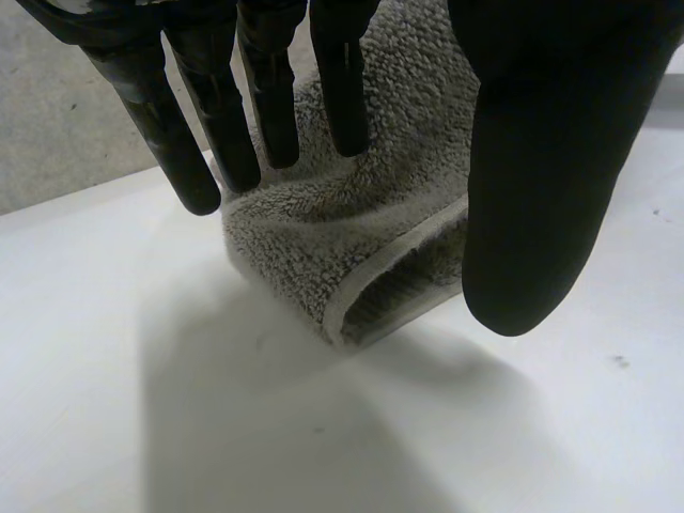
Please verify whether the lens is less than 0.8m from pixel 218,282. yes
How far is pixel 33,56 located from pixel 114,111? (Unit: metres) 0.098m
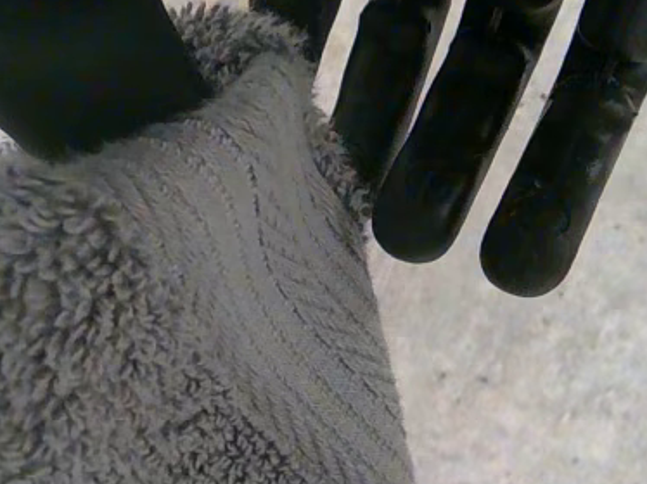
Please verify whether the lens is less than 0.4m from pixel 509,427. no
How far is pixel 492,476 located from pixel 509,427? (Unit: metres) 0.049m
